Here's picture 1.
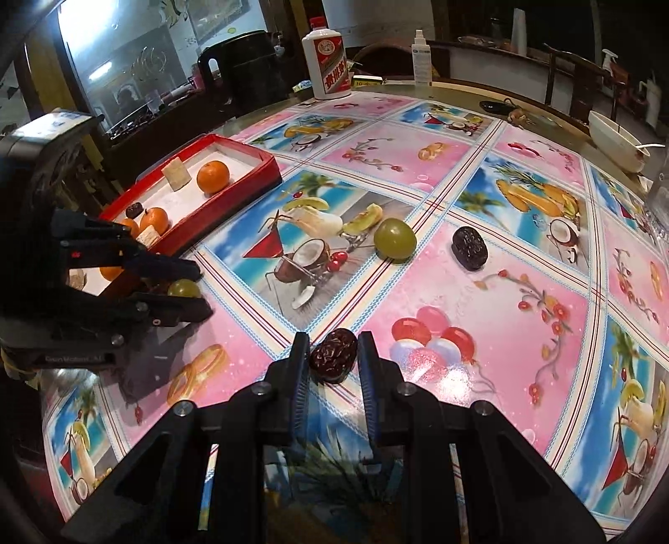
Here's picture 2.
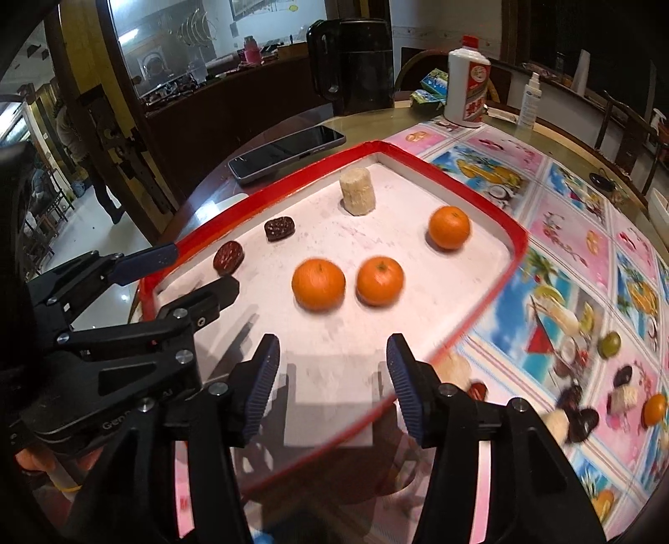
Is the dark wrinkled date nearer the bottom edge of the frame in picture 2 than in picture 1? No.
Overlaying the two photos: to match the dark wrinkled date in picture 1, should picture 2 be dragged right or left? Right.
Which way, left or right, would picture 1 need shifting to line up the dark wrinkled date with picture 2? Left.
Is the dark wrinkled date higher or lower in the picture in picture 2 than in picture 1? Higher.
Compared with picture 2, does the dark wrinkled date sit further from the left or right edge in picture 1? Left.
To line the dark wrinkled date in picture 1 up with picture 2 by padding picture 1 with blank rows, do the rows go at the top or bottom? Bottom.
